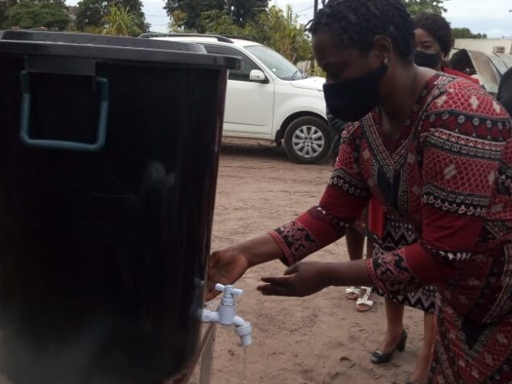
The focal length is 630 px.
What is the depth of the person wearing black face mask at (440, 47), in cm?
284.4
